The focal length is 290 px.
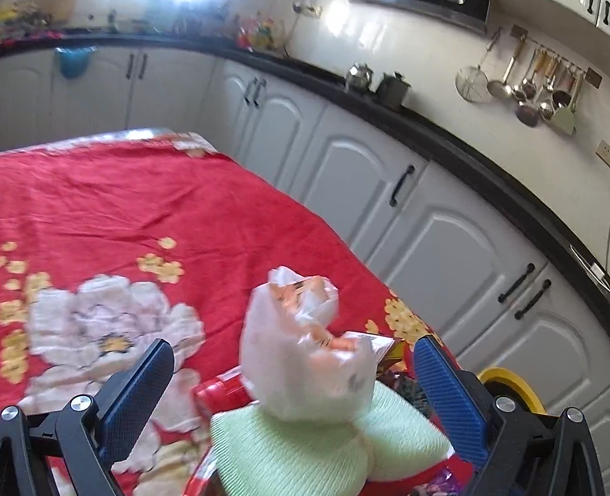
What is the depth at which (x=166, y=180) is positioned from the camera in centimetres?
37.5

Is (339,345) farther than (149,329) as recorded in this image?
No

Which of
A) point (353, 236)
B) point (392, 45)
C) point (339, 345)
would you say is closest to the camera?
point (339, 345)

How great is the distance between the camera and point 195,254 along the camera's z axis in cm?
29.2

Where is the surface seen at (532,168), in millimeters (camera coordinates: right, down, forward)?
(916, -331, 884)

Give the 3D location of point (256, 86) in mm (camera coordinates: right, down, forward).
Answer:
(-198, -687, 1099)

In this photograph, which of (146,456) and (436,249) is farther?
(436,249)

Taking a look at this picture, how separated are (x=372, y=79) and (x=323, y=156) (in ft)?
1.864

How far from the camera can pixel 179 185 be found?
1.239ft

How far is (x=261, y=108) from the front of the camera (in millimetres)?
1101

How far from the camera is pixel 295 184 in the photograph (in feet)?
3.443

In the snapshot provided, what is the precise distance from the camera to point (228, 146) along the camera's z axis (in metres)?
1.312

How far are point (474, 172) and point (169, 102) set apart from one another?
4.586 feet

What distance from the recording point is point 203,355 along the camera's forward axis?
0.209m

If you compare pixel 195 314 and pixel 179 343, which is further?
pixel 195 314

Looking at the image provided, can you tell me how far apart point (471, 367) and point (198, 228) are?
768 millimetres

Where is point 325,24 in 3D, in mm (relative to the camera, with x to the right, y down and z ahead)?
(144, -1358, 1395)

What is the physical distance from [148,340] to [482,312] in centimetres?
73.6

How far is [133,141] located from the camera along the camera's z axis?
0.433m

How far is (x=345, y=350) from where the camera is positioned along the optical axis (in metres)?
0.124

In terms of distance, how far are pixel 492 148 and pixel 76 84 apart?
181.0 cm

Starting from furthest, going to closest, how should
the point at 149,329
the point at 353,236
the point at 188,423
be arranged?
1. the point at 353,236
2. the point at 149,329
3. the point at 188,423

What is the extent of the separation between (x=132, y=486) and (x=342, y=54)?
1788 mm
